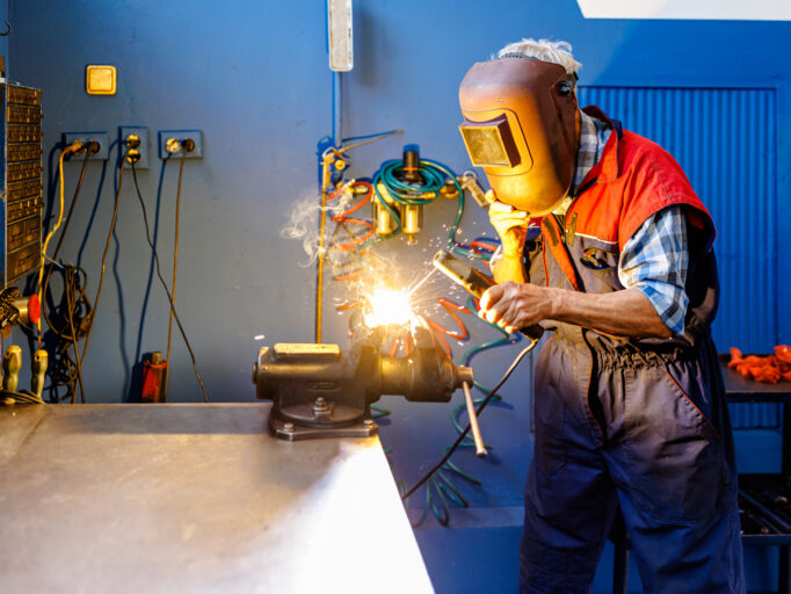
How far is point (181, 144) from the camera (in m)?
2.525
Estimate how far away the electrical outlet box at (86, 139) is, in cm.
249.2
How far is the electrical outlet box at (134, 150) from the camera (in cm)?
251.0
